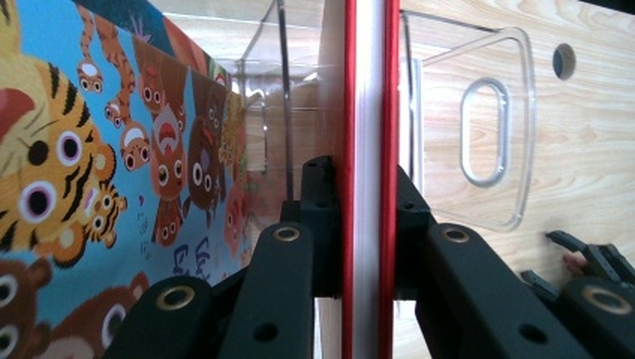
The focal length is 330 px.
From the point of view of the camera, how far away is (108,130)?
0.312 ft

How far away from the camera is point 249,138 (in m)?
0.287

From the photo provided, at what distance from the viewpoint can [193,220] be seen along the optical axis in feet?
0.524

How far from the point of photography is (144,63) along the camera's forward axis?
0.116 meters

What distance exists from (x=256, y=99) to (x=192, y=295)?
24.9 cm

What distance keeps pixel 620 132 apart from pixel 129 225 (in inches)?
26.71

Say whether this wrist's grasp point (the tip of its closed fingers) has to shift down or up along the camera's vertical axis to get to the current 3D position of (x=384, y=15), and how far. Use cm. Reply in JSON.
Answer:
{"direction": "up", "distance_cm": 4.2}

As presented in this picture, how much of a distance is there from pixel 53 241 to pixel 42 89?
0.035 meters

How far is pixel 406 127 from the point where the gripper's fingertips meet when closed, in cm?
11.0

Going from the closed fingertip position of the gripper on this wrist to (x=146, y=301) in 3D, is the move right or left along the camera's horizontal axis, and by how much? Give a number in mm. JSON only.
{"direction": "left", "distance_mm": 40}

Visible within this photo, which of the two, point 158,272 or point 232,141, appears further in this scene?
point 232,141

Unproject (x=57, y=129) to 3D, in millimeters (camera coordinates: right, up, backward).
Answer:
(-62, 12, -77)

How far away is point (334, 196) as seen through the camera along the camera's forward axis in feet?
0.302

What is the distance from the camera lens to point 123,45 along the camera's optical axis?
0.338 feet

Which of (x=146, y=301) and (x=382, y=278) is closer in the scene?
(x=146, y=301)

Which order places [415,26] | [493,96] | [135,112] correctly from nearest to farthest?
[135,112] → [415,26] → [493,96]

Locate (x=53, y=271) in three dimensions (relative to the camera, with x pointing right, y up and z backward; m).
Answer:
(-0.062, -0.021, -0.075)

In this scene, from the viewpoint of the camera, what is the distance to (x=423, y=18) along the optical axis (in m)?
0.198

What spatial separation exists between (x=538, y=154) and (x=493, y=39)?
0.936 ft

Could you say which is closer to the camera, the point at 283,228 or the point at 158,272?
the point at 283,228

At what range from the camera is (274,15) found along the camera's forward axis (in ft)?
0.567

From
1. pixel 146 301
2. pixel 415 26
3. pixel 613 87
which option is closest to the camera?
pixel 146 301

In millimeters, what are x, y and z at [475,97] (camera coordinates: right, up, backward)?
(191, 98, -390)

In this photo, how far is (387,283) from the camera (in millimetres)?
77

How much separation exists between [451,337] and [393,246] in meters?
0.022

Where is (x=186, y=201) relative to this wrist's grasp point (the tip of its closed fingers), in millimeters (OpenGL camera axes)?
(-71, -8, -40)

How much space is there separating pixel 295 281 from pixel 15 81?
2.77 inches
